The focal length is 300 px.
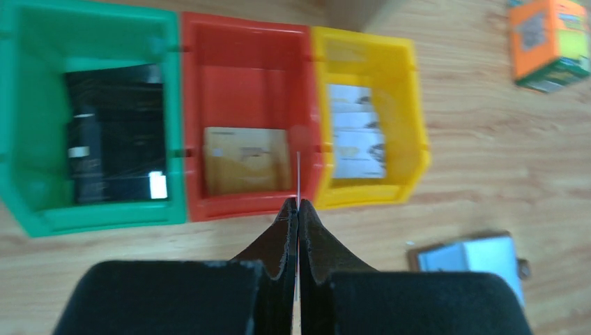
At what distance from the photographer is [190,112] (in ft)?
0.80

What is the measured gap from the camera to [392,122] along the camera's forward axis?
355mm

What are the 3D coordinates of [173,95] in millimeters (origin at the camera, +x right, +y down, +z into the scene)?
(-102, -61, 242)

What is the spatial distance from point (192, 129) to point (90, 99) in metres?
0.13

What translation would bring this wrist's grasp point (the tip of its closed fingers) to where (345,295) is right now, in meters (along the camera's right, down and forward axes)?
(0.006, -0.004, -0.118)

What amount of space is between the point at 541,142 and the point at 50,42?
657mm

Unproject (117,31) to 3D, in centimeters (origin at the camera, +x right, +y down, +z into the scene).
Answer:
(-15.8, -12.0, 25.7)

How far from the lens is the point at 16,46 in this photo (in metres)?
0.22

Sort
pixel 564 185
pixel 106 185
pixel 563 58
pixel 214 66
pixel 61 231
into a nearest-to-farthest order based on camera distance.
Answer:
pixel 61 231 → pixel 106 185 → pixel 214 66 → pixel 563 58 → pixel 564 185

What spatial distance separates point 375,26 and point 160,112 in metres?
0.23

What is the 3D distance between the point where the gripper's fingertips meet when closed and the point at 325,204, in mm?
168

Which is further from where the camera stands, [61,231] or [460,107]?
[460,107]

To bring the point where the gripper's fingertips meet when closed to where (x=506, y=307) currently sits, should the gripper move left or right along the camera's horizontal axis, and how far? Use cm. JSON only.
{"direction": "right", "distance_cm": 2.3}

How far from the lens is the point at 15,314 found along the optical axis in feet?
0.83

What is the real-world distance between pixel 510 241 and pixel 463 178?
0.10 m

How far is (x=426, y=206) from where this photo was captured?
0.40 meters

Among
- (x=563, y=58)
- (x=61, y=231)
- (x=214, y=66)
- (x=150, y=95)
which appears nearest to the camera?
(x=61, y=231)

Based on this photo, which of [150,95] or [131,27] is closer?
[131,27]

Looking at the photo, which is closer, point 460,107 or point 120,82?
point 120,82

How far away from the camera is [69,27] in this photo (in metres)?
0.24

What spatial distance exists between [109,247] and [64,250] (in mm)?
36

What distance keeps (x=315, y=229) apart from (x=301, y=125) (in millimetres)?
209

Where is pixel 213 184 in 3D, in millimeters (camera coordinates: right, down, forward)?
(-90, 14, 312)

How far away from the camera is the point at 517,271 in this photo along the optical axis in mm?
385

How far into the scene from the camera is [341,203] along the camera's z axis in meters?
0.32

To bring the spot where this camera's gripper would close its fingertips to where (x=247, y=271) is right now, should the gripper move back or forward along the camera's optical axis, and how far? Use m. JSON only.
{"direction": "back", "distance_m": 0.117}

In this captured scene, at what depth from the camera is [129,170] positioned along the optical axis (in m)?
0.28
